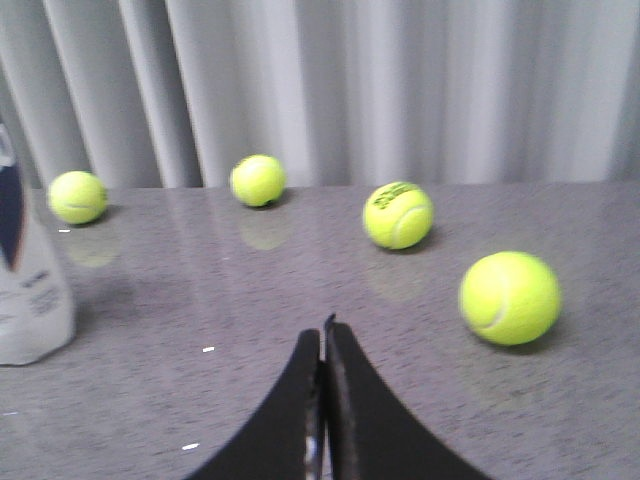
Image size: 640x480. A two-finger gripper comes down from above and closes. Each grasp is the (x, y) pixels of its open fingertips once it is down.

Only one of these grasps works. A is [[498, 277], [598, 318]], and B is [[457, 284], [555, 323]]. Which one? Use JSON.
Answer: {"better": "B", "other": "slips"}

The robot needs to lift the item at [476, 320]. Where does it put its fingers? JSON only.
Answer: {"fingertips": [[446, 302], [575, 300]]}

